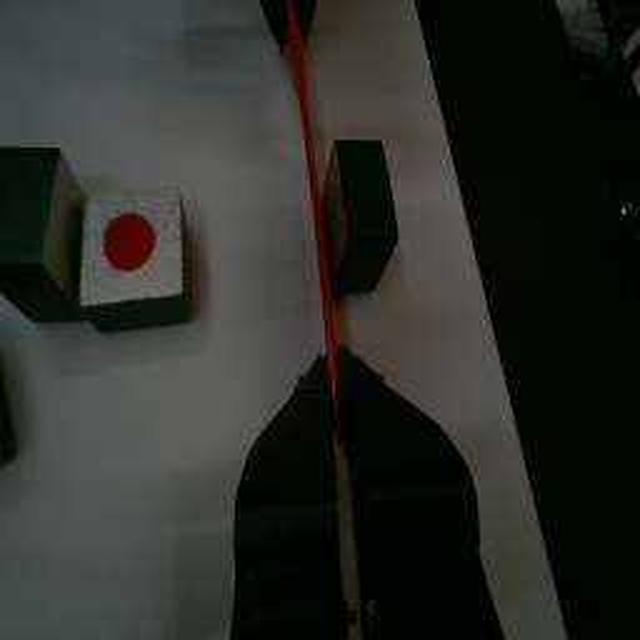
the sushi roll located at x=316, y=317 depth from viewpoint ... not in the image
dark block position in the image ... x=358, y=206
